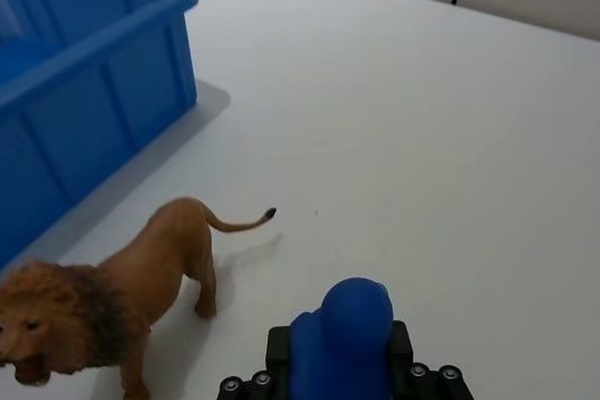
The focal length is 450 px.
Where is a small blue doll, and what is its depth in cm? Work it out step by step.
Pixel: (344, 345)
Edges: (290, 355), (385, 358)
Apparent size = √((385 − 290)² + (358 − 355)²) = 95 px
Actual size ≈ 3.3 cm
Depth = focal length × actual size ÷ apparent size = 450 × 3.3 ÷ 95 = 15.6 cm
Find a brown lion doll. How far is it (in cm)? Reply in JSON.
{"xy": [100, 309], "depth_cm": 13.2}
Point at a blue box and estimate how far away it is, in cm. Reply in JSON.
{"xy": [66, 88], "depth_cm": 19.5}
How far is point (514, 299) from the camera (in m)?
0.210
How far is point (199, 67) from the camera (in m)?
0.323
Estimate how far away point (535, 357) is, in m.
0.191
